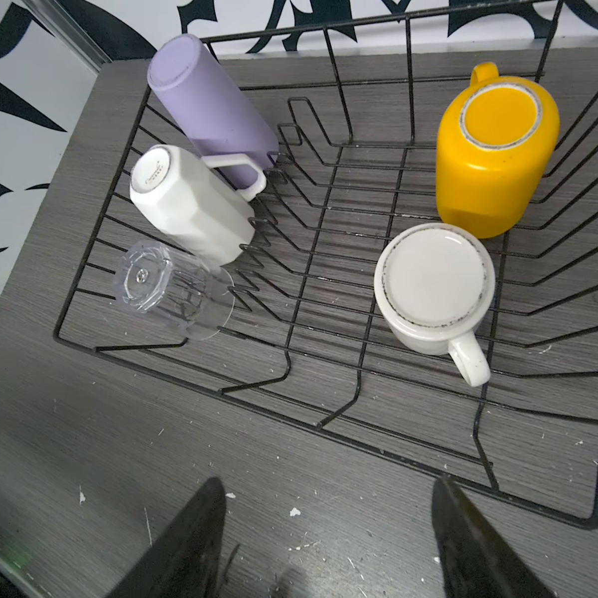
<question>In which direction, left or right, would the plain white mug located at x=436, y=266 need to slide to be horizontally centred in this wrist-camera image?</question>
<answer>Left</answer>
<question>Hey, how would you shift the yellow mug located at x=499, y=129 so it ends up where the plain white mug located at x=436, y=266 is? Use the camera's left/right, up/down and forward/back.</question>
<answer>0.042 meters to the left; 0.087 meters down; 0.005 meters forward</answer>
